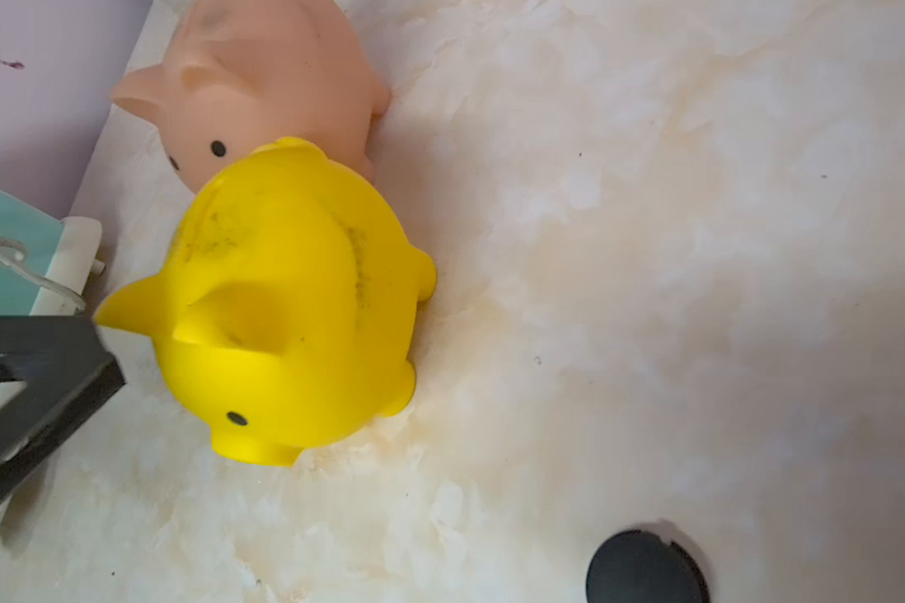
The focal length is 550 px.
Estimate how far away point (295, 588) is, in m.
0.258
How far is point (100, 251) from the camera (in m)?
0.502
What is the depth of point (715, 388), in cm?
18.2
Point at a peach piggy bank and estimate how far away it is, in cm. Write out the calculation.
Location: (266, 72)
Opposite edges: (181, 177), (352, 27)
Apparent size = √((352 − 181)² + (177 − 27)²) = 227 px
Real size ≈ 10.9 cm
Depth = focal length × real size / apparent size = 550 × 10.9 / 227 = 26.4 cm
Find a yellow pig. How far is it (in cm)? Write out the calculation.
Location: (277, 306)
Opposite edges: (185, 405), (393, 214)
Apparent size = √((393 − 185)² + (405 − 214)²) = 282 px
Real size ≈ 10.1 cm
Depth = focal length × real size / apparent size = 550 × 10.1 / 282 = 19.7 cm
